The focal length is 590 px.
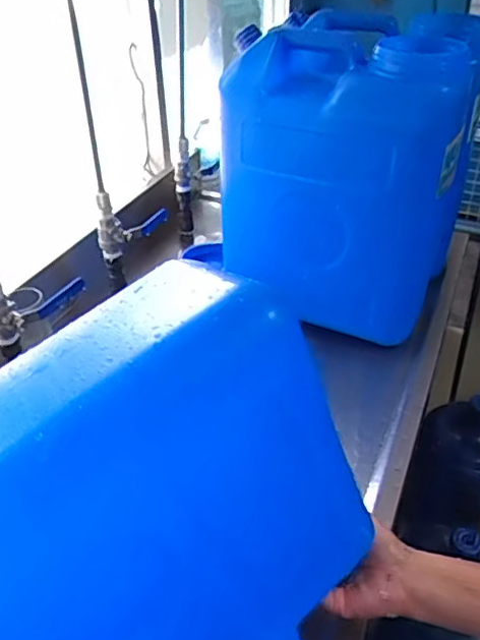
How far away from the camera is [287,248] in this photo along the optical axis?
87.9cm

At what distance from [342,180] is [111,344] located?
19.28 inches

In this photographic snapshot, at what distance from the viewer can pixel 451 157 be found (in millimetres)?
761

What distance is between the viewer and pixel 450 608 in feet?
1.641

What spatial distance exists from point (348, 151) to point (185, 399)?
48.2 cm

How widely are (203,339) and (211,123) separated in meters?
0.982

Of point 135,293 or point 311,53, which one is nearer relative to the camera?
point 135,293

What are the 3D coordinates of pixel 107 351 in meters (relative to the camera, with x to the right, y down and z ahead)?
(-0.088, 0.021, 0.392)

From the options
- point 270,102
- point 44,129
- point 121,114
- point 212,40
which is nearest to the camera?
point 270,102

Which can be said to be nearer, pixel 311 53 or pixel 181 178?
pixel 311 53

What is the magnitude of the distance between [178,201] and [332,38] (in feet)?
1.551

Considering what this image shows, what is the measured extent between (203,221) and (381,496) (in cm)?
88.4

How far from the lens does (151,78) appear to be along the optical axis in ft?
3.870

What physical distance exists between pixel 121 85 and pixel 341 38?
0.593 m

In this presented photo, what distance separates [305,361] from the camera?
0.442m

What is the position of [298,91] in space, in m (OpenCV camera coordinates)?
(0.080, -0.313, 0.804)

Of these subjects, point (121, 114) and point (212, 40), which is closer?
point (121, 114)

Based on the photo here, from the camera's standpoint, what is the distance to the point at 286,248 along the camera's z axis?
0.880 meters

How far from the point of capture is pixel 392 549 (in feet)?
1.779

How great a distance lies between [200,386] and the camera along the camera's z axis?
1.347ft

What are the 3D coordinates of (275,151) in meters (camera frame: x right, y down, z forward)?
(0.048, -0.231, 0.805)

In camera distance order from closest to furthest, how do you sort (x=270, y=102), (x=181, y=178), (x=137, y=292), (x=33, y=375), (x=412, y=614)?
1. (x=33, y=375)
2. (x=137, y=292)
3. (x=412, y=614)
4. (x=270, y=102)
5. (x=181, y=178)

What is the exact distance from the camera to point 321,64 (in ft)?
2.654
